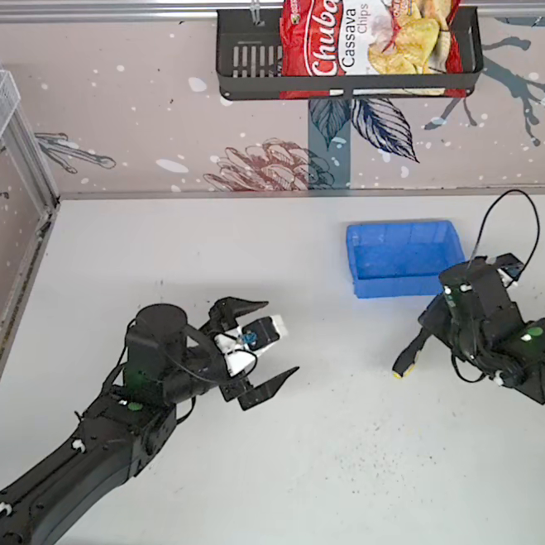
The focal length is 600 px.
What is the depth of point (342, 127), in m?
1.17
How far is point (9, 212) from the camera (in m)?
1.15
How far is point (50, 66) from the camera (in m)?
1.05
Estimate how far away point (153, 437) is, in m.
0.63
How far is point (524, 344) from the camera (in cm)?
62.7
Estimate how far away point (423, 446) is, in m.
0.90
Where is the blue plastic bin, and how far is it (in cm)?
(388, 260), 110.6 cm
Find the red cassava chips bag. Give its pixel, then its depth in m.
(334, 25), 0.892 m
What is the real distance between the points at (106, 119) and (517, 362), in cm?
87.9
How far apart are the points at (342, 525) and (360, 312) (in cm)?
35.2
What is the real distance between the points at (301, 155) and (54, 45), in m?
0.48
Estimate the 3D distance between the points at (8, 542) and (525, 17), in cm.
100.5
